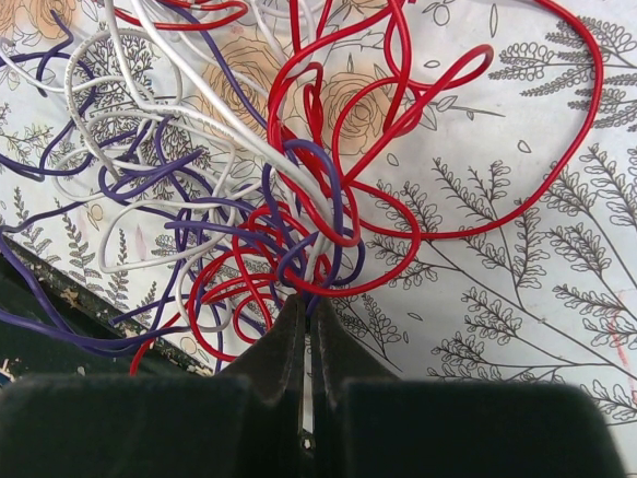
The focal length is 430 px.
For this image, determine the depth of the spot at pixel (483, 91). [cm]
about 12.4 cm
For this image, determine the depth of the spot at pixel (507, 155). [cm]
about 12.3 cm
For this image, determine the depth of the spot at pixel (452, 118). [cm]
about 12.8 cm
